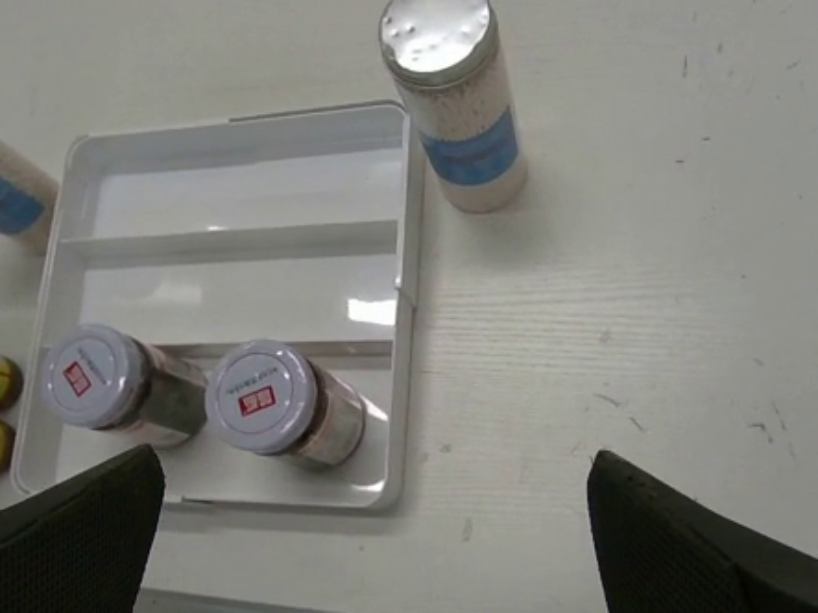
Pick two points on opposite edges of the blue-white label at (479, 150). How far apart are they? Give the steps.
Actual size ≈ 5.0 cm
Endpoints: (433, 164), (515, 140)
Size in pixels = √((515 − 433)² + (164 − 140)²) = 85 px
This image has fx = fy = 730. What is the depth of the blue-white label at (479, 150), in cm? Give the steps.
Distance = focal length × actual size / size in pixels = 730 × 5.0 / 85 = 42.9 cm
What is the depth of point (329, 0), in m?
0.563
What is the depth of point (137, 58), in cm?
60.5
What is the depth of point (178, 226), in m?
0.543
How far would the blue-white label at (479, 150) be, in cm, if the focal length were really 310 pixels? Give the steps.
Distance = focal length × actual size / size in pixels = 310 × 5.0 / 85 = 18.2 cm
